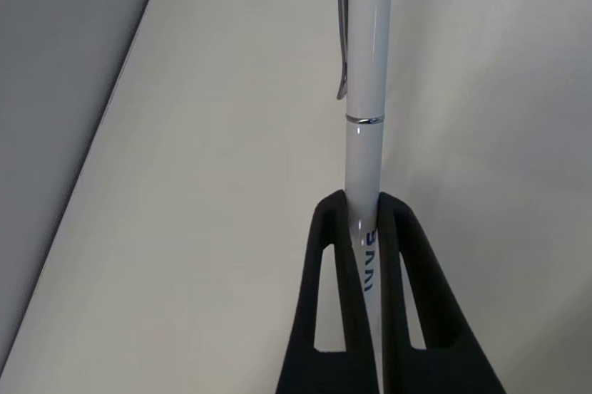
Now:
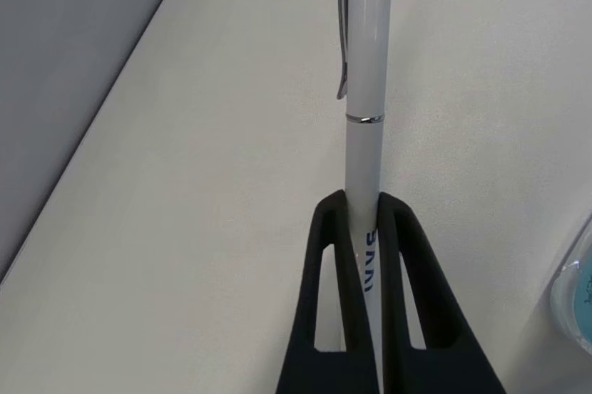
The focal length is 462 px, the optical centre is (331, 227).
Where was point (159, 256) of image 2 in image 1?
[267, 65]
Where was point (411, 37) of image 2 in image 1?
out of view
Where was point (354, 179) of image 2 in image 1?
moved
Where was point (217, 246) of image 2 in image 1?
[330, 55]
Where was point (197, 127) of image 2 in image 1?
out of view
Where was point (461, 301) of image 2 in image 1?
out of view
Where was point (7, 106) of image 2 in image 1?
out of view
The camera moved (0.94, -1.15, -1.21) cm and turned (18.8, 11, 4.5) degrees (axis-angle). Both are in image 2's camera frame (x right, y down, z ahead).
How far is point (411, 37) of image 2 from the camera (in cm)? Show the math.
Same point in image 1: out of view, so can't triangulate
Estimated depth ≈ 17.1 cm
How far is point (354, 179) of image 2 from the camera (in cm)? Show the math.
Same point in image 1: it moved, so can't triangulate
Estimated depth ≈ 11.7 cm
